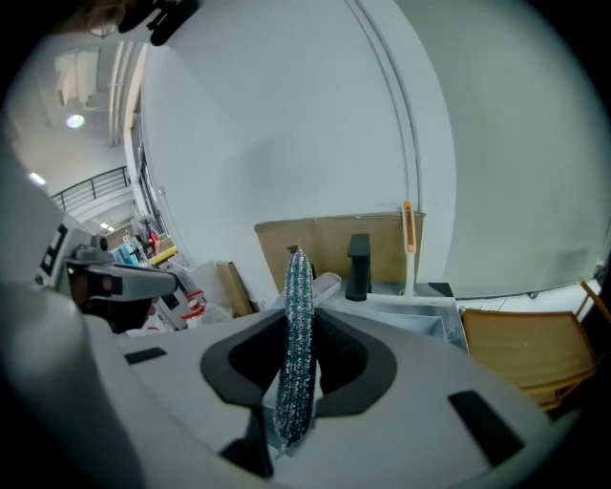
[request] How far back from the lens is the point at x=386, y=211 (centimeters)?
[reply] I'd estimate 36cm.
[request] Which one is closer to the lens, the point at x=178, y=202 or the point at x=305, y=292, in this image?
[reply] Should be the point at x=305, y=292.
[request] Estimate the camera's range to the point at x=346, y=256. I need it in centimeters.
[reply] Roughly 45cm from the viewpoint.
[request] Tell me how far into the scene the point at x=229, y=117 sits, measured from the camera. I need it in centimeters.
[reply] Estimated at 45cm.
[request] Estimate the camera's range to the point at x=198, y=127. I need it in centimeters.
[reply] Depth: 55cm.
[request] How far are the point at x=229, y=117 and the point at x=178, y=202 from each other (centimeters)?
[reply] Looks like 97cm.
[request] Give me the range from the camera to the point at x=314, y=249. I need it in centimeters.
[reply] I'd estimate 50cm.
